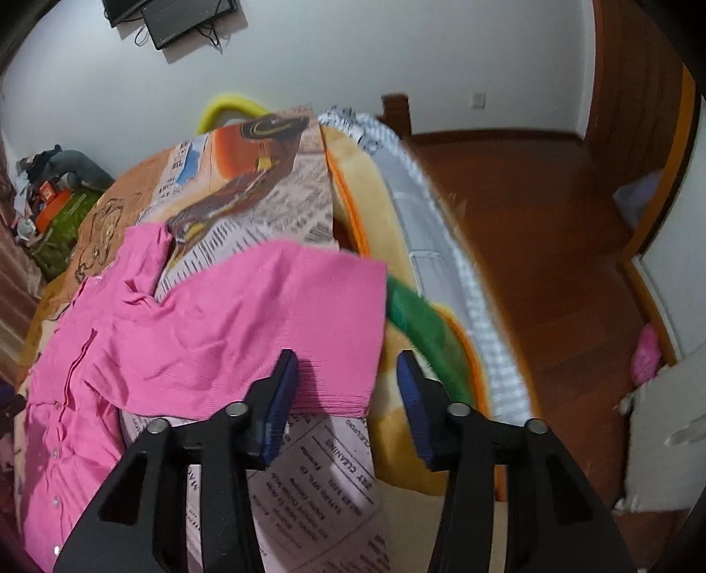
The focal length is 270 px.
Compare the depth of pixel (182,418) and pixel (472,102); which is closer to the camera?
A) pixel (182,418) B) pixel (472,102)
A

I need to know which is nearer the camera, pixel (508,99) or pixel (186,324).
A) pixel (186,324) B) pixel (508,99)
A

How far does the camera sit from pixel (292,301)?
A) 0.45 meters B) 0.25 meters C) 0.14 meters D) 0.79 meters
C

